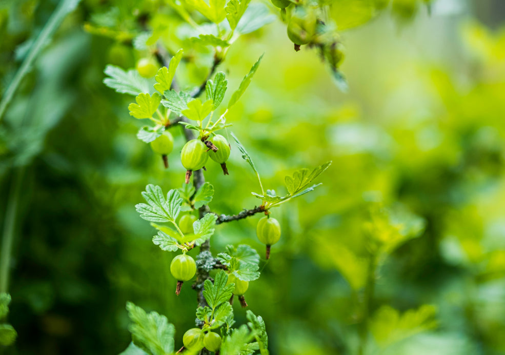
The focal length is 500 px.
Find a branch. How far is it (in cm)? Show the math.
Location: (239, 215)
Edges: (216, 221), (264, 208)
Span in pixels = √((264 − 216)² + (221 − 208)²) = 50 px
Physical span ≈ 2.3 cm
Distance from the camera = focal length × physical span ÷ span in pixels = 500 × 2.3 ÷ 50 = 23.0 cm
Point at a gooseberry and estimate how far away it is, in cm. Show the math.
Location: (268, 232)
Edges: (267, 216), (269, 257)
Span in pixels = √((269 − 267)² + (257 − 216)²) = 41 px
Physical span ≈ 1.9 cm
Distance from the camera = focal length × physical span ÷ span in pixels = 500 × 1.9 ÷ 41 = 23.2 cm
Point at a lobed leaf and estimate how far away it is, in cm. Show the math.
Location: (244, 84)
Edges: (228, 107), (262, 54)
Span in pixels = √((262 − 228)² + (107 − 54)²) = 63 px
Physical span ≈ 2.8 cm
Distance from the camera = focal length × physical span ÷ span in pixels = 500 × 2.8 ÷ 63 = 22.2 cm
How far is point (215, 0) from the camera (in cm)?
23.4
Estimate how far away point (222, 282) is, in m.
0.219
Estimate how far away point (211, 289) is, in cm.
21.8
